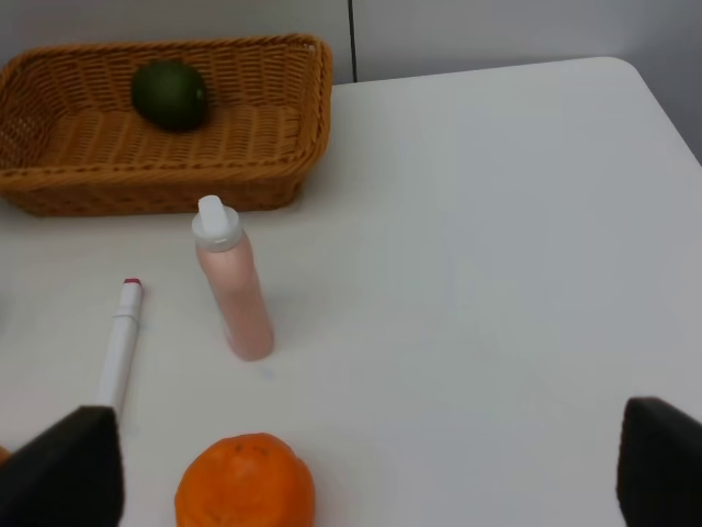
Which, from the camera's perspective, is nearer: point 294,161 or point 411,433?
point 411,433

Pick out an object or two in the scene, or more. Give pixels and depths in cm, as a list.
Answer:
- tangerine [247,483]: 33.8 cm

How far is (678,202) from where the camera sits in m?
0.525

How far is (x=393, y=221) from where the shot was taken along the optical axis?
1.752 ft

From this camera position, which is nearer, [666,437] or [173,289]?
[666,437]

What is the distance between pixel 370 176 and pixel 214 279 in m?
0.238

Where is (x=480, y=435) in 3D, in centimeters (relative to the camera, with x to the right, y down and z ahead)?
(8.0, 10.2, 40.4)

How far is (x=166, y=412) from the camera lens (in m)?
0.429

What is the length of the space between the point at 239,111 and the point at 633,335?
16.19 inches

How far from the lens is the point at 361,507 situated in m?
0.379

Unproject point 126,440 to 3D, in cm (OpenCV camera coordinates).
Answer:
(-13.9, 10.8, 41.7)

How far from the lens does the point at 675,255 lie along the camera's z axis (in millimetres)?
489

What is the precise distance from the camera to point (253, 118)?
64.1 centimetres

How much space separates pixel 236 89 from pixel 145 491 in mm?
398

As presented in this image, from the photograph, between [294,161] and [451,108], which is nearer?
[294,161]

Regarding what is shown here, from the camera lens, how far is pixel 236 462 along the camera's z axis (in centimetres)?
34.7

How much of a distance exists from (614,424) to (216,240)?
0.260 m

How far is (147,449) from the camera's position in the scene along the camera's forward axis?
0.412 m
